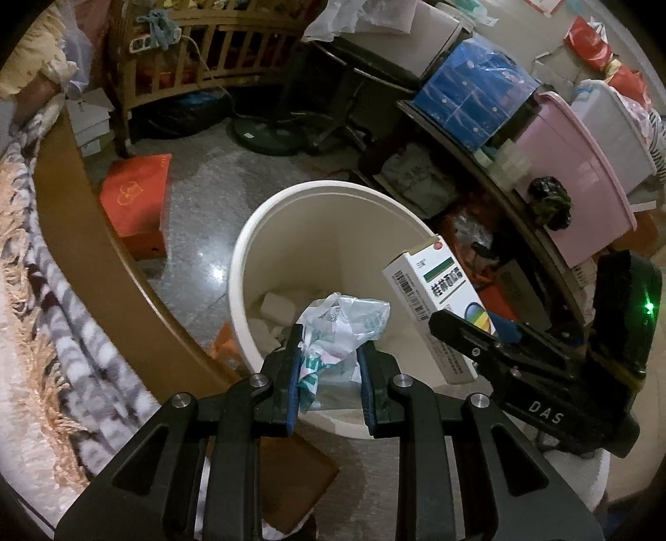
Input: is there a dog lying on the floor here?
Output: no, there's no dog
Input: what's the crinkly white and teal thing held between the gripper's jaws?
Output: it looks like a crumpled plastic bag or wrapper.
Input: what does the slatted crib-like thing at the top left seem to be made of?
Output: wood
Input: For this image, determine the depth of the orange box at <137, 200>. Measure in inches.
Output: 20.4
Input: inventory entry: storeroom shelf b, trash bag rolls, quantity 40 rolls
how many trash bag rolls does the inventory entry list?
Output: 40 rolls
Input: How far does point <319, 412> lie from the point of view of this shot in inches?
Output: 6.4
